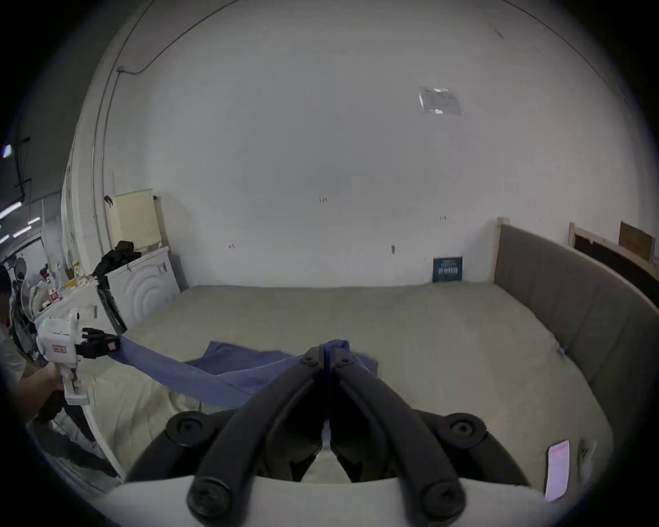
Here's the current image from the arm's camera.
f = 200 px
**Tell me the distance from the viewpoint to the point at (410, 249). Answer in centimetres. Tell me briefly.**
Maybe 95.7 cm.

**Tell me the distance from the viewpoint to the point at (435, 398). Answer in centimetres. Tell me briefly.**
Maybe 34.8 cm.

**Tell me the distance from the viewpoint to the point at (245, 154). Answer in centimetres. Tell me briefly.**
Maybe 94.2 cm.

**Tell me the distance from the viewpoint to the point at (254, 235). Answer in centimetres. Tell me briefly.**
Maybe 109.7 cm.

**Tell me the distance from the viewpoint to the point at (197, 355). Answer in centimetres. Tell me briefly.**
Maybe 56.0 cm.

**Tell me the distance from the viewpoint to the point at (277, 243). Answer in centimetres. Tell me briefly.**
Maybe 108.5 cm.

**Camera distance of the point at (484, 352)? Answer in centimetres. Answer in a sentence.**
The camera is 42.1 cm from the point at (484, 352).

**If I drew a straight line from the point at (245, 154) to the point at (277, 243), how long would it be? Answer in centimetres. Answer in a sentence.**
It's about 56.8 cm.

